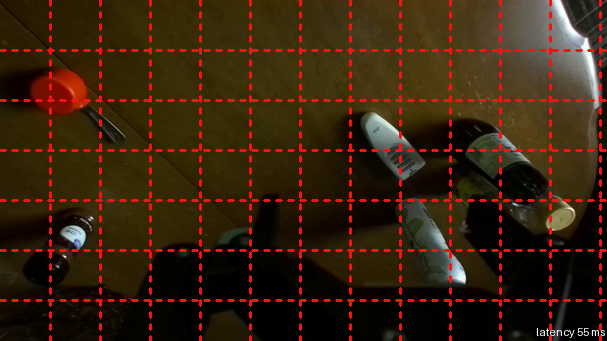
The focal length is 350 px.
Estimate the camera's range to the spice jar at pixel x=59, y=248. It's roughly 48.0 cm from the lens.
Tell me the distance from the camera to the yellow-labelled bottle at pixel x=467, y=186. It's roughly 53.9 cm from the lens.
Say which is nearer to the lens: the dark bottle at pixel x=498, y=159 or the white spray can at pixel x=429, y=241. I'd say the dark bottle.
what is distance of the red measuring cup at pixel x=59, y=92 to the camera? The red measuring cup at pixel x=59, y=92 sits about 42.9 cm away.
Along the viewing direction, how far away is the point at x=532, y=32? Somewhere near 48.8 cm.
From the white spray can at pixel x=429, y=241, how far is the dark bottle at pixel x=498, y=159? Roughly 15.6 cm.
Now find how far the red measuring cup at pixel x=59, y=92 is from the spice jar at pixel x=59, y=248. Roughly 21.4 cm.
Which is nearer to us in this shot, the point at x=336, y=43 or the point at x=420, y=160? Closer: the point at x=336, y=43
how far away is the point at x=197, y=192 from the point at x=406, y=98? Around 35.9 cm, point to point.
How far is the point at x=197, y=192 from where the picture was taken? Maybe 56.3 cm.
